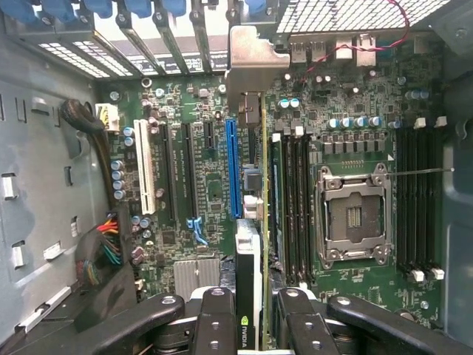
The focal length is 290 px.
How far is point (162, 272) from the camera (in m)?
0.286
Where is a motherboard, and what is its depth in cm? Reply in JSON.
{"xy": [353, 221], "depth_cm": 28.6}
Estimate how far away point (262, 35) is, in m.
0.181
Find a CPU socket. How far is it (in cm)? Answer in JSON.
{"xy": [353, 203], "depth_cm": 28.4}
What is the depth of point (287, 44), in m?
0.250
